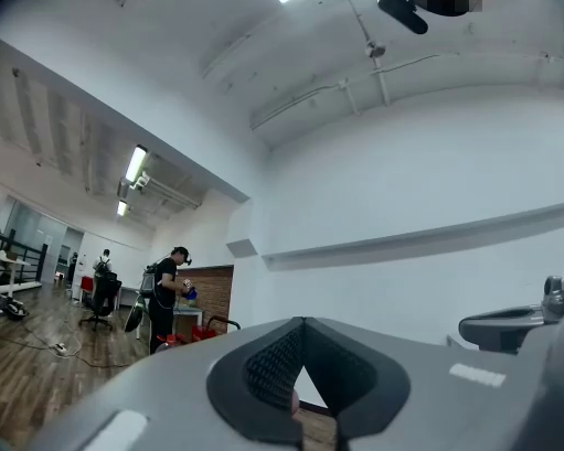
- How far apart, point to point, are the spot at pixel (312, 282) and the spot at pixel (433, 266) (m)?
- ~2.10 m.
- depth from camera for the spot at pixel (217, 147)
Answer in m.
- ~3.56 m.
- The spot at pixel (328, 278) is less than 1.2 m from camera, true?
- No.
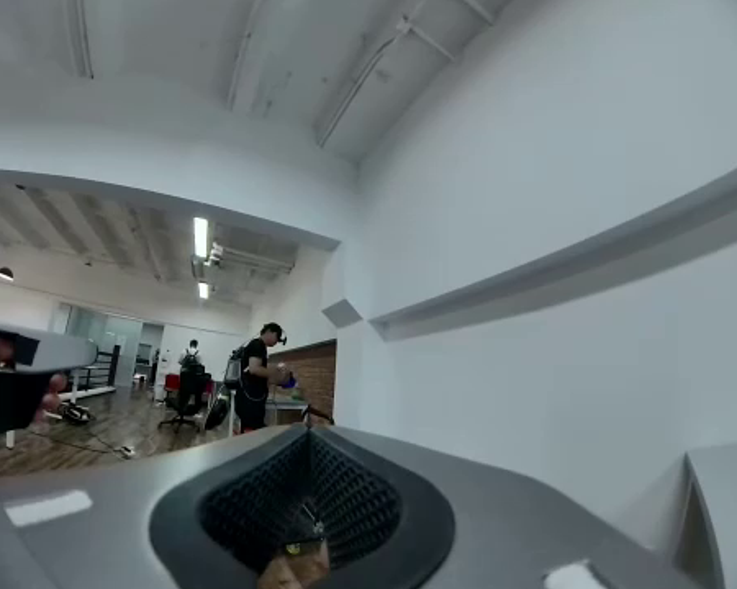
- How far apart, point to point, are the spot at pixel (223, 95) and the spot at pixel (451, 365) (m)?
- ~5.87 m.
- depth from camera for the spot at pixel (352, 108)
Answer in m.
- ~3.74 m.
- The spot at pixel (451, 365) is less than 5 m from camera, true?
- Yes.
